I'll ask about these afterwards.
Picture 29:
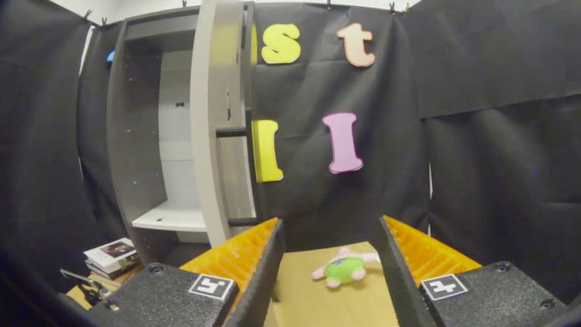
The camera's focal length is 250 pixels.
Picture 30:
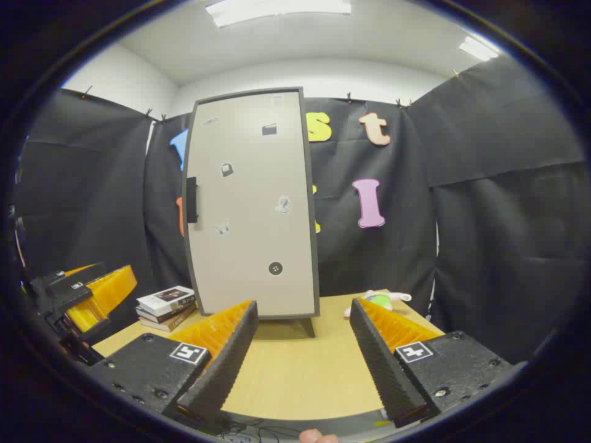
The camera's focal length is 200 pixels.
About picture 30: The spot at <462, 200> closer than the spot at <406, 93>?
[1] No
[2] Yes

2

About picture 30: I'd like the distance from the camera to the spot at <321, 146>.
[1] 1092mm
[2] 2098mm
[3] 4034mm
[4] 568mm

1

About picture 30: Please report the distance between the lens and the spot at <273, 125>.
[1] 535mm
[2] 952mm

1

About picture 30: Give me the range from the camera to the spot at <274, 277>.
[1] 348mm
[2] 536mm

2

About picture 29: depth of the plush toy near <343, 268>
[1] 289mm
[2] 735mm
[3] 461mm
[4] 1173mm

2

